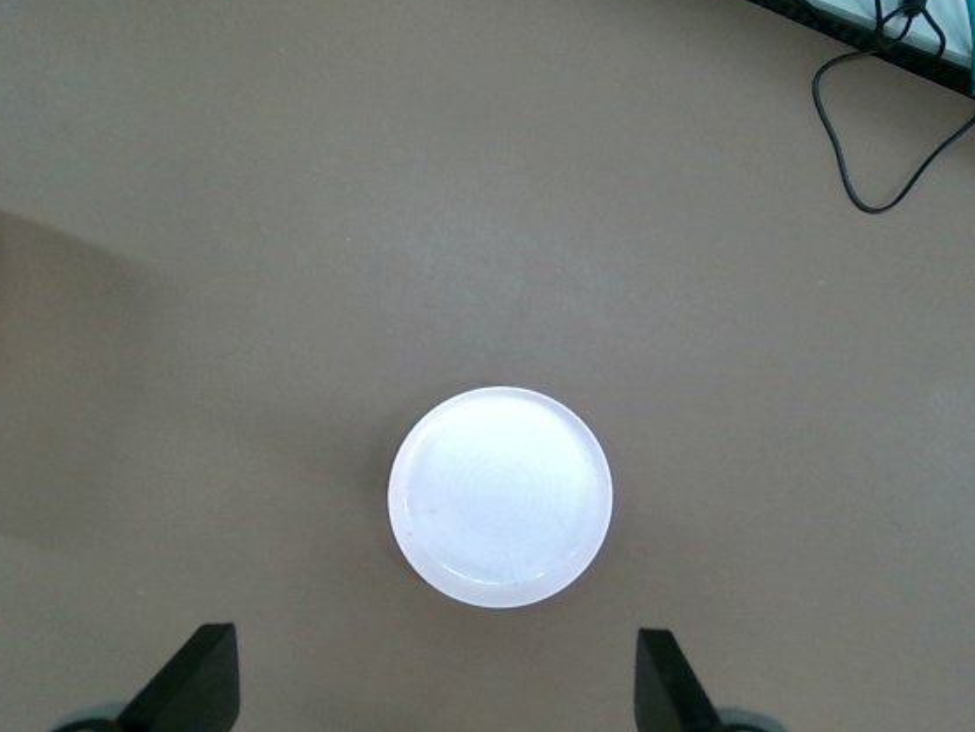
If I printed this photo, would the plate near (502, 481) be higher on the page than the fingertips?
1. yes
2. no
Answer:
1
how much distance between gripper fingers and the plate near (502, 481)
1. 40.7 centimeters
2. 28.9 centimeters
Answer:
1
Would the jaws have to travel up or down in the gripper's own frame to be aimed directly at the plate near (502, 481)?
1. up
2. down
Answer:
2
